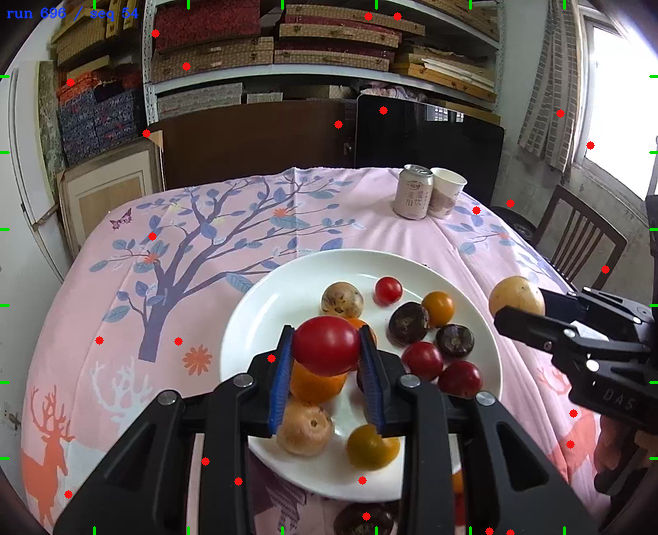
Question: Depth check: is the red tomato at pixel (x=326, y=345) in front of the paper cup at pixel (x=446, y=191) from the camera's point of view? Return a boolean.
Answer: True

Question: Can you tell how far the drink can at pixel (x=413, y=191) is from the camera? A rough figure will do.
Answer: Approximately 405 millimetres

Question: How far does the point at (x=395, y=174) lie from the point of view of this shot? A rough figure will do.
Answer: Approximately 596 millimetres

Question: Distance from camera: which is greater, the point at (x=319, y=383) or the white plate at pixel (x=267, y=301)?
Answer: The white plate at pixel (x=267, y=301)

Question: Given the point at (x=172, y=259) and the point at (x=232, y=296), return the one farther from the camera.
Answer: The point at (x=172, y=259)

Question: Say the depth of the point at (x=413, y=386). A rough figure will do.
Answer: Approximately 73 millimetres

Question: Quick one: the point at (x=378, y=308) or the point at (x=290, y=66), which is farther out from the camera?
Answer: The point at (x=290, y=66)

